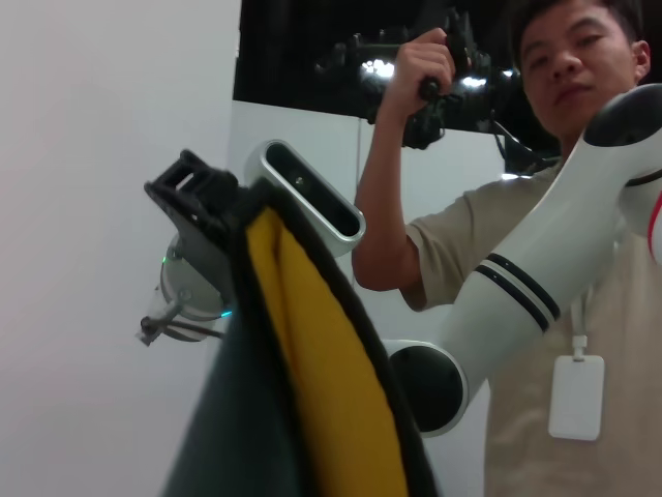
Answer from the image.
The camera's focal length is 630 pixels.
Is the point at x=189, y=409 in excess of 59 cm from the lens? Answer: Yes
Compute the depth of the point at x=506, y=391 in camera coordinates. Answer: 80.3 cm
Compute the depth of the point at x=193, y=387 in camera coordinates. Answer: 81.1 cm
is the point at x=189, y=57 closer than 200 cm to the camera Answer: Yes
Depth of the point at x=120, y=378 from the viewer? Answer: 78.2 cm
